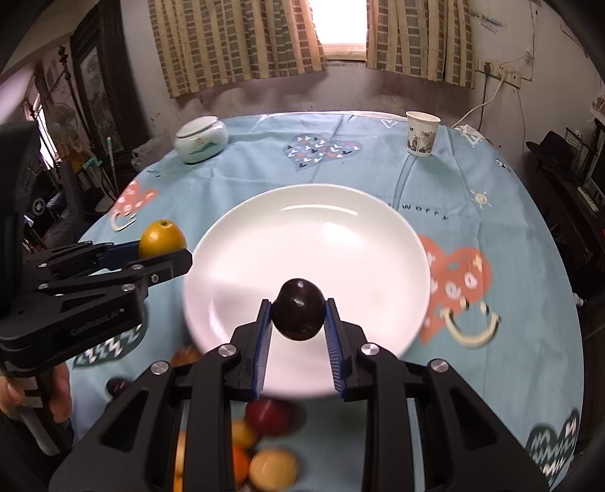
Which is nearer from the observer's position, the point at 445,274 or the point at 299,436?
the point at 299,436

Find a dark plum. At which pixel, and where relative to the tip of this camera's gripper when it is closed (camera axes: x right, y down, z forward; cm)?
[298, 310], offset (-0.1, -0.6, -2.1)

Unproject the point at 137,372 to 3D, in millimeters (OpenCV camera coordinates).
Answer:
(-189, 145, 192)

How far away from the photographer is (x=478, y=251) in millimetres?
238

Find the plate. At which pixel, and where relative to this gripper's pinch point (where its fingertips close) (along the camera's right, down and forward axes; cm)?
(303, 242), offset (0.3, -4.2, 15.3)

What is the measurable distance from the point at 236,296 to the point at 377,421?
221 millimetres

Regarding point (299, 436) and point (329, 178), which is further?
point (329, 178)

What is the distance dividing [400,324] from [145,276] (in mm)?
203

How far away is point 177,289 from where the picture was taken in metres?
0.264

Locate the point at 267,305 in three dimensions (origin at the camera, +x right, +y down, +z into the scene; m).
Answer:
(-0.016, 0.030, 0.115)

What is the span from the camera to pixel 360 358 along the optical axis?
0.231ft

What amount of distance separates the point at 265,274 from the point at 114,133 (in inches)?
66.84

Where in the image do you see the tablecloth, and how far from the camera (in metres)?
(491, 181), 0.311 metres

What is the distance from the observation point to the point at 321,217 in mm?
299

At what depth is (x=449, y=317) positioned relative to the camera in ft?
0.652

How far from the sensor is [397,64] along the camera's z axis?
2.113 ft

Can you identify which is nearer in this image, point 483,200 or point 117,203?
point 483,200

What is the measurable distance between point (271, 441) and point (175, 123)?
165.7 centimetres

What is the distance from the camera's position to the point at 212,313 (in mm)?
226

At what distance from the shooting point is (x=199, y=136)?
1.481 feet
